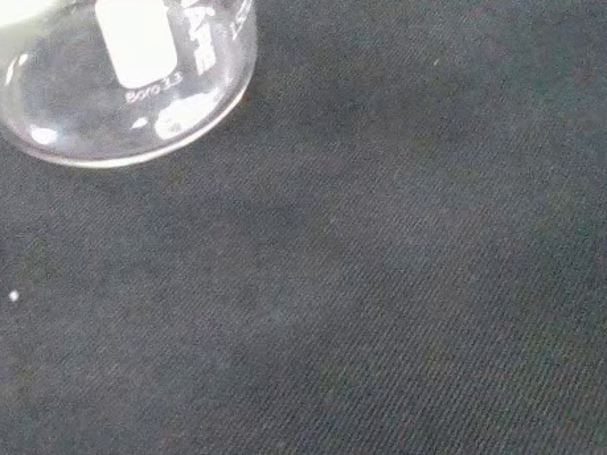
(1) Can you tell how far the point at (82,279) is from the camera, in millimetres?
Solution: roughly 152 mm
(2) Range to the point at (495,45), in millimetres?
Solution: roughly 187 mm
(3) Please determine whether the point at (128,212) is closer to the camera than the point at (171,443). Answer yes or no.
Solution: no
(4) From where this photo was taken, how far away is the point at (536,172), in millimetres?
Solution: roughly 163 mm
